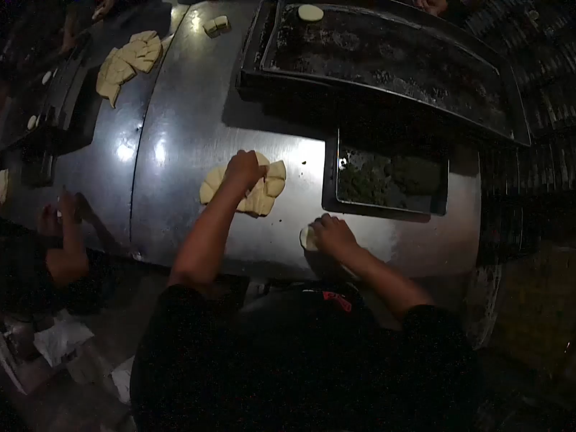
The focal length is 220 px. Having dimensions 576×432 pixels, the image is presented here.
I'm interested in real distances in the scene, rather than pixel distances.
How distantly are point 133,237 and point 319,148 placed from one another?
62.5 centimetres

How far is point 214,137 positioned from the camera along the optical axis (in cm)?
56.2

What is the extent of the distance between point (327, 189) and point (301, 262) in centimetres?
21.0

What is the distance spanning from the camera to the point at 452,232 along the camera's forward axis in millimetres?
634

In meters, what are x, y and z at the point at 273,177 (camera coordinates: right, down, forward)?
(-0.037, -0.096, 0.545)

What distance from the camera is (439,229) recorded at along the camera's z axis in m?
0.63

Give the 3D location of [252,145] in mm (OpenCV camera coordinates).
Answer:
(-96, -189, 569)

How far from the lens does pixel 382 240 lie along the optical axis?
592mm

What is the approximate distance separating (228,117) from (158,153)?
9.34 inches

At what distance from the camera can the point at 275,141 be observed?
22.65 inches

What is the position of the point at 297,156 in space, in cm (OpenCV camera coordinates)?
(2.6, -15.9, 58.0)

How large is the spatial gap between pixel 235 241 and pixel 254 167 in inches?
8.43

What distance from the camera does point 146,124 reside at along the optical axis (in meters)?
0.56

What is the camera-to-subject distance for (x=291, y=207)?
1.906 feet

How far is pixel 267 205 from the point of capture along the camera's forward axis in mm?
544

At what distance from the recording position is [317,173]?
586 mm

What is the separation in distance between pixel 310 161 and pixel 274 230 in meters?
0.21

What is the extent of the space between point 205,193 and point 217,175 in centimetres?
5.6
